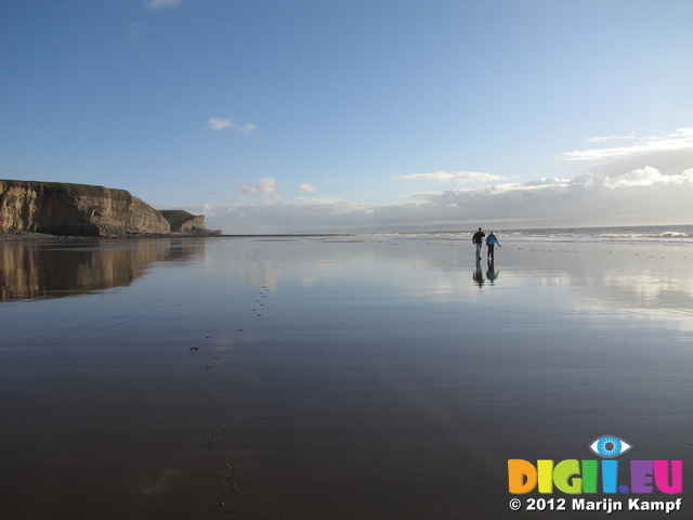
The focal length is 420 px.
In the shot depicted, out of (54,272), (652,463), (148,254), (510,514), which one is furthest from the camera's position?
(148,254)

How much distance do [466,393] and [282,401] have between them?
6.30 ft

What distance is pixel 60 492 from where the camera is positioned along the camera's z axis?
2.74 metres

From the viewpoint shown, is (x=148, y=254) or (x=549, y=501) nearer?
(x=549, y=501)

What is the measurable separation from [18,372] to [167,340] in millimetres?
1930

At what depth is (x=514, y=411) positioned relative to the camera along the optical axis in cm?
395

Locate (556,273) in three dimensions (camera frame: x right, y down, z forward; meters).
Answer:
(7.96, 0.51, 15.82)

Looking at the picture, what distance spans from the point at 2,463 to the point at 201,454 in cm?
145

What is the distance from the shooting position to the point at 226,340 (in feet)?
21.7

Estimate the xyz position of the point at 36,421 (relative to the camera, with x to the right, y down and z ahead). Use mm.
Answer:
(-2810, 1466, 3773)

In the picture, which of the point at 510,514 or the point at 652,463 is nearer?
the point at 510,514

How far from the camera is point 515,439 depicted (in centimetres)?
342

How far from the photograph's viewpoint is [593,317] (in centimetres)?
805

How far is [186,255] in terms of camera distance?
31500 millimetres

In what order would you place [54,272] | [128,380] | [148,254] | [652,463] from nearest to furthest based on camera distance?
[652,463] < [128,380] < [54,272] < [148,254]

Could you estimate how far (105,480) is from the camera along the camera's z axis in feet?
9.41

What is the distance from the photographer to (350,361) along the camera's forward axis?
18.1ft

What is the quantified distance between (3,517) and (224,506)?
1.32 m

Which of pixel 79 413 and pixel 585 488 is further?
pixel 79 413

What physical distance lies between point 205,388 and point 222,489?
192 cm

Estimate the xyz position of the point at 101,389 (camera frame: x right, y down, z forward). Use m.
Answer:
(-2.70, 1.42, 4.59)

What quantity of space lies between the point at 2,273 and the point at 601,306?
2195cm

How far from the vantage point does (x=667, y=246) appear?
3700 cm
